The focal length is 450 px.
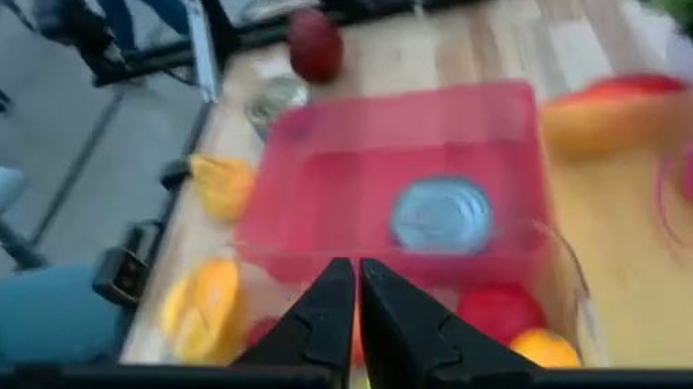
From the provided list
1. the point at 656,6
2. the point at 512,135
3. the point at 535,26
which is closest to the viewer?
the point at 656,6

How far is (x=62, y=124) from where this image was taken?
2280mm

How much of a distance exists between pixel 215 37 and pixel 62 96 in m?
2.33

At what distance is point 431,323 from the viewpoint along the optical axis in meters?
0.07

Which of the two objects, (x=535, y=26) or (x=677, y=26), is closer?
(x=677, y=26)

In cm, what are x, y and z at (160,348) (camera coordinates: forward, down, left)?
(41.9, 15.0, 18.2)

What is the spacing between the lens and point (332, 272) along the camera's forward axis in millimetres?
95

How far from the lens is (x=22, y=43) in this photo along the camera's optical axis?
126.80 inches

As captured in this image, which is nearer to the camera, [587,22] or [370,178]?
[370,178]

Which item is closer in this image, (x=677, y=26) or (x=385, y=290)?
(x=385, y=290)

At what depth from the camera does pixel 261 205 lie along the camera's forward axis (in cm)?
43.5

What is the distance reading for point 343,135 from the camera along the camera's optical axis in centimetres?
49.8

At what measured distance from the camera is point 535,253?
31.2 centimetres

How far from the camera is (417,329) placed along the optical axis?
2.74 inches

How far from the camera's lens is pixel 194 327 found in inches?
14.29

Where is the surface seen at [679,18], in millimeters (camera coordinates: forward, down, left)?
(360, -135, -255)

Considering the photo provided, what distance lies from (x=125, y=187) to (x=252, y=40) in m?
1.34

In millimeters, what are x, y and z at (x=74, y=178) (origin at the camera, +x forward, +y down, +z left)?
(1934, -76, 1237)

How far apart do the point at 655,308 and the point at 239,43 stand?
0.65m

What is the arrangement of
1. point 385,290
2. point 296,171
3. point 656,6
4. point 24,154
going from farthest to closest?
point 24,154, point 296,171, point 656,6, point 385,290

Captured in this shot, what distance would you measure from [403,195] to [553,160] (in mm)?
141

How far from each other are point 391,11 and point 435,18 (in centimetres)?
7.0

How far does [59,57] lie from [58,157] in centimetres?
118.8
